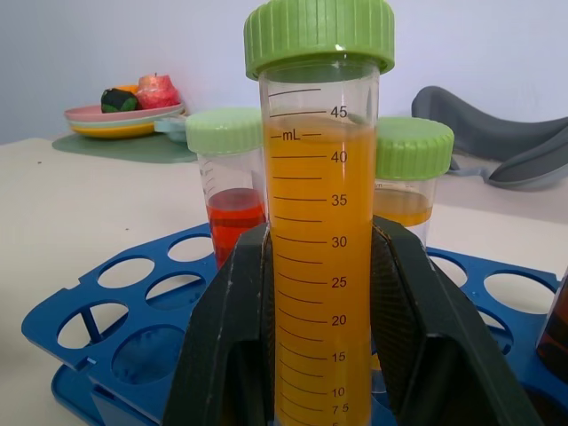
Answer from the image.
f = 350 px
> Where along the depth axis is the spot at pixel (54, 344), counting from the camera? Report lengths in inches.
About 5.2 in from the camera.
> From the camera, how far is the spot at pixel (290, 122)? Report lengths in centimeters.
7.4 cm from the camera.
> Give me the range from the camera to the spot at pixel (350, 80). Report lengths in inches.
The camera is 2.8 in from the spot at pixel (350, 80).
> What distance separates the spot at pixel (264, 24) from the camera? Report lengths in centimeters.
Roughly 7.0 cm from the viewpoint.
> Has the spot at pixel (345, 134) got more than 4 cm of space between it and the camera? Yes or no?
yes
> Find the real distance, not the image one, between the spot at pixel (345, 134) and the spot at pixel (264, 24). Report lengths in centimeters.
Estimated: 2.7 cm.
